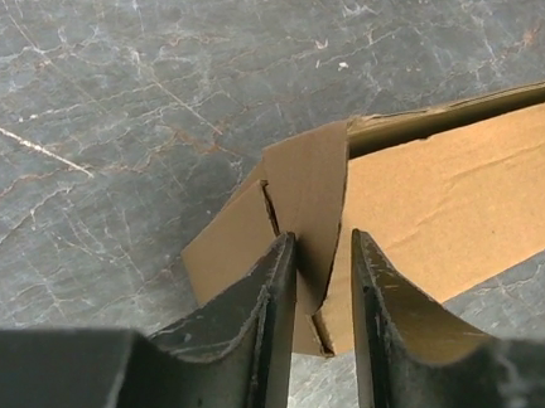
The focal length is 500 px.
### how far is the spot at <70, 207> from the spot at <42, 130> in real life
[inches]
Straight line: 2.0 inches.

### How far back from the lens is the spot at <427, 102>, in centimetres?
It's roughly 41.9 centimetres from the lens.

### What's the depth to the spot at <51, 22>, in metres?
Close to 0.335 metres.

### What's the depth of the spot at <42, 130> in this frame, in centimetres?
I'd estimate 32.0 centimetres.

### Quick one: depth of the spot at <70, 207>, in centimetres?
31.5 centimetres, roughly.

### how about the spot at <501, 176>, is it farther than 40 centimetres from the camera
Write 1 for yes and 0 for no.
0

